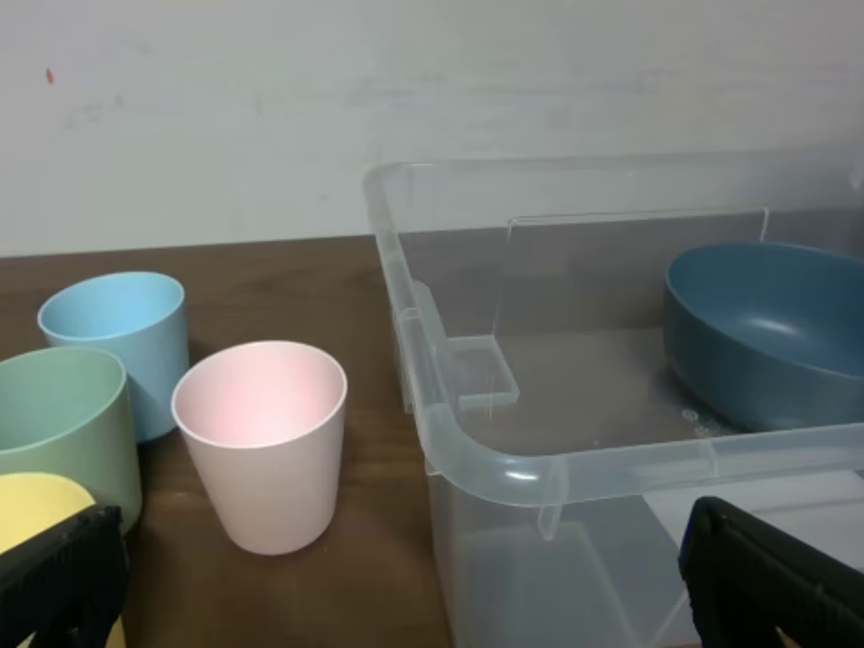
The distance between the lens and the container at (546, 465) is 149 mm.
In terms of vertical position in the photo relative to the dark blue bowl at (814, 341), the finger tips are further down.
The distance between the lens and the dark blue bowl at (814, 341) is 389 mm.
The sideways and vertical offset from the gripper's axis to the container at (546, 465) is 40 mm right and 26 mm down.
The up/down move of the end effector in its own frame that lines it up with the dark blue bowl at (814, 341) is 109 mm down.
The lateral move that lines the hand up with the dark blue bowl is 283 mm right.
